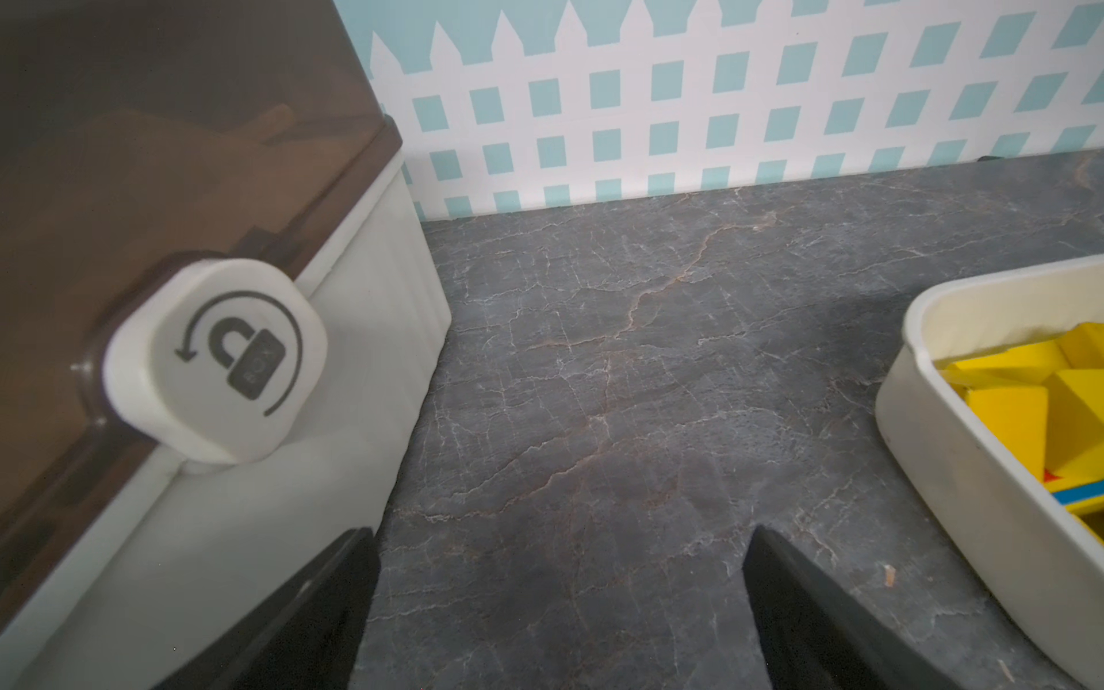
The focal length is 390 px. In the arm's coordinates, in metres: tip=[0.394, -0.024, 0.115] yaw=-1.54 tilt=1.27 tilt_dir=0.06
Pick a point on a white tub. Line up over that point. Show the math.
White tub: at (968, 305)
Going straight down, the gripper lands at: (585, 642)
Gap right in the picture ≈ 0.202 m
Gap up in the picture ≈ 0.113 m
Picture right, in the arm's axes = (cos(yaw), sin(yaw)) = (cos(-1.54), sin(-1.54)) = (0.031, -1.000)
Picture up, in the arm's axes = (-sin(yaw), cos(yaw)) = (1.000, 0.031)
Move = gap right × picture right + gap up × picture up = 0.202 × (0.031, -1.000) + 0.113 × (1.000, 0.031) = (0.119, -0.198) m
Target = tip + move = (0.394, -0.024) + (0.119, -0.198) = (0.513, -0.222) m
Distance to move = √(0.119² + (-0.198)²) = 0.231 m
Lined up to begin with (within 0.02 m)? 0.231 ≥ 0.02, so no
